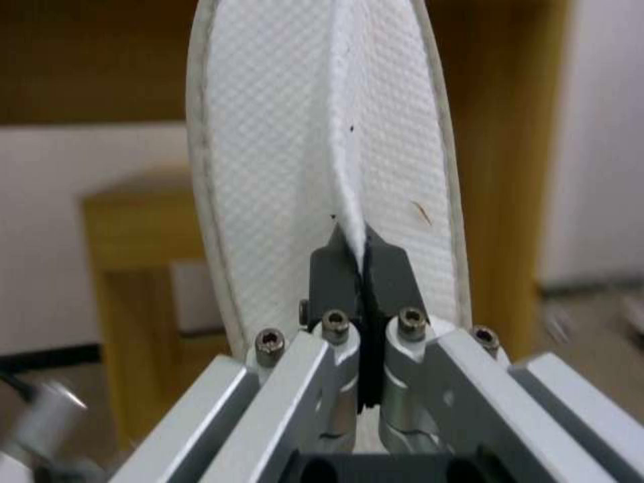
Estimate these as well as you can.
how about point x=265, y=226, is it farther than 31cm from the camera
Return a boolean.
false
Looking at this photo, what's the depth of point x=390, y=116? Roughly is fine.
16cm
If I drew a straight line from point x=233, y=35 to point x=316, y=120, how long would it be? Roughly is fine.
5cm
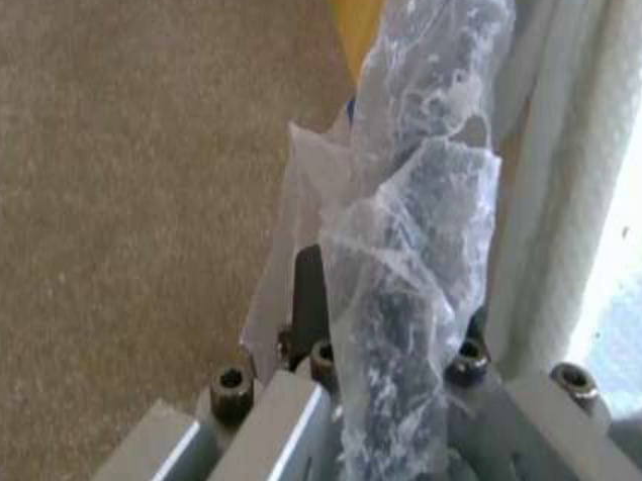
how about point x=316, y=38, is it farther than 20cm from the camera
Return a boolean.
true
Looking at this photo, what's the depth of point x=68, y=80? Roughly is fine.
40cm
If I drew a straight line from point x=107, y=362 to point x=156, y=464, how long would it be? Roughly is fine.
24cm
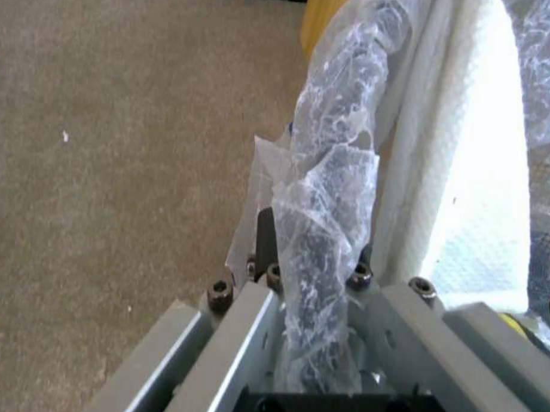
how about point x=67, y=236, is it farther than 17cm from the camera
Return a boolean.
true
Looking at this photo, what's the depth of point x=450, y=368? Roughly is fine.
6cm
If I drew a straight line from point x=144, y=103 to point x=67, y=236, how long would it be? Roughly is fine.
18cm
